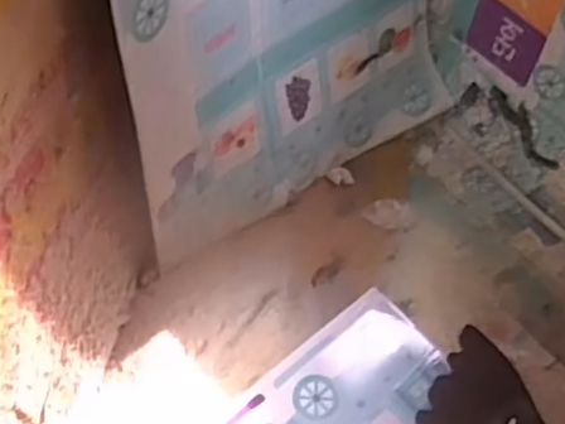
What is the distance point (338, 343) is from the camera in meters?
0.669

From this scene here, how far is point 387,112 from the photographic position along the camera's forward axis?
79.8 centimetres

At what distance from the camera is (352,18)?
27.79 inches

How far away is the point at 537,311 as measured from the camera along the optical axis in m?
0.702

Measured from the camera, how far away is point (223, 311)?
689 mm

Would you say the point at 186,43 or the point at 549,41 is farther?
the point at 549,41

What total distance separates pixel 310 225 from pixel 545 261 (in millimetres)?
236

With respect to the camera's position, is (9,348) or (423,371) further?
(423,371)

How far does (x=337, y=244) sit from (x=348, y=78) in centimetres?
16.8

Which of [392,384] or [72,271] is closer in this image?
[72,271]

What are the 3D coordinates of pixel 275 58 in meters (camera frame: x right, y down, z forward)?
(-0.006, -0.137, 0.663)

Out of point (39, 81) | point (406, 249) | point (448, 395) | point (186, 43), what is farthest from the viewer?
point (406, 249)

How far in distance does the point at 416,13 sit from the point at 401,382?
1.241 feet

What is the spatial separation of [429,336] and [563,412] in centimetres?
13.2

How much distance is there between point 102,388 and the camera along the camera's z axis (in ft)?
2.104

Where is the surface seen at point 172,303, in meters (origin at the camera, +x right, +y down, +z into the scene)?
(-0.102, 0.085, 0.691)

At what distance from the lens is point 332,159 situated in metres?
0.777

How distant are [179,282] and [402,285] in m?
0.213

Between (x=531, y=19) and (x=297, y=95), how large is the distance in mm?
230

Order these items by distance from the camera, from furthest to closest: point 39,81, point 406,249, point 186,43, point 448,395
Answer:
point 406,249
point 448,395
point 186,43
point 39,81

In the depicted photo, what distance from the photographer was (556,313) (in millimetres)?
698

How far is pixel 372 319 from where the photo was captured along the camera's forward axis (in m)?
0.684

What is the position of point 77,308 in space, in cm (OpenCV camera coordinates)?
(-16.1, 7.6, 58.8)
